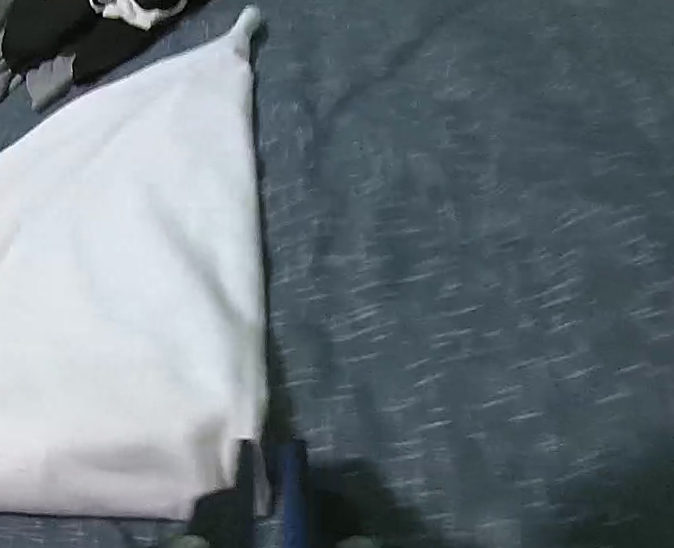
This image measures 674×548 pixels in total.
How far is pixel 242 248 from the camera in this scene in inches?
7.65

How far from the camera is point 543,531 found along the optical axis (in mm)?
112

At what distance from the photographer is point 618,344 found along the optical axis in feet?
0.444

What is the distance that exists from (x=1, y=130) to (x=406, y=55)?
0.460 meters

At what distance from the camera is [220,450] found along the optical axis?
14.4cm

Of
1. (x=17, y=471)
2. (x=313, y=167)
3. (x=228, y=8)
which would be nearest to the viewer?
(x=17, y=471)

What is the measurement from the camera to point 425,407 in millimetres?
143

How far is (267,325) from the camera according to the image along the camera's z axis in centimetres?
17.7

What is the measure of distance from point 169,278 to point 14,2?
662 mm

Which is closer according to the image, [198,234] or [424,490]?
[424,490]

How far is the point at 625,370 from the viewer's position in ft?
0.426

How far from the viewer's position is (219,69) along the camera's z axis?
0.938 ft

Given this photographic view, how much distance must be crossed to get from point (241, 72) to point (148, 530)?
255mm

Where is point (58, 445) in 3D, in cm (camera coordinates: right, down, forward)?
(-10.6, 6.4, 15.5)

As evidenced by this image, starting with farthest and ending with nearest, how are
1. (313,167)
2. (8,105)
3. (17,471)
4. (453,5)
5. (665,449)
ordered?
(8,105) → (453,5) → (313,167) → (17,471) → (665,449)

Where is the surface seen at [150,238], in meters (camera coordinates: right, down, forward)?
(-0.084, -0.018, 0.211)

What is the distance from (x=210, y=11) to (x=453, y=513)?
46.2 centimetres

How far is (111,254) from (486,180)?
0.559 feet

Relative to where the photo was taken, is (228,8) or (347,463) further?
(228,8)

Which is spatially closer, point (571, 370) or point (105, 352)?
point (571, 370)

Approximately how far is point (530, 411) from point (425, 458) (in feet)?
0.113

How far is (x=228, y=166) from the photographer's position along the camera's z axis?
0.226m

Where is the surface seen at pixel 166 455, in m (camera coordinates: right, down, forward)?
(-0.056, 0.060, 0.146)
